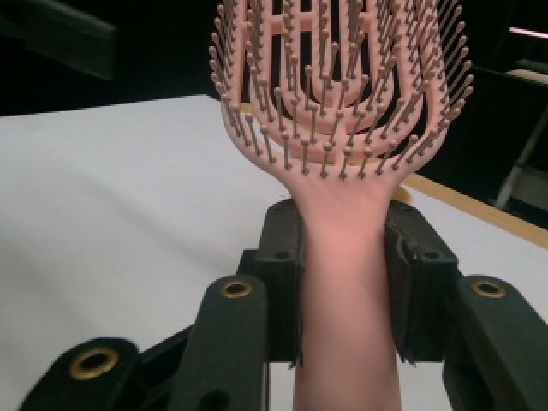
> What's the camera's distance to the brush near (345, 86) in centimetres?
around 9.1cm
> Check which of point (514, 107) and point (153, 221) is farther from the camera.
point (514, 107)
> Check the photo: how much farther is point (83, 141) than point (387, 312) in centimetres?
around 33.2cm
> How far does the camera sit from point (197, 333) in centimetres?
around 6.0cm
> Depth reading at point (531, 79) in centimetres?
around 99.2cm
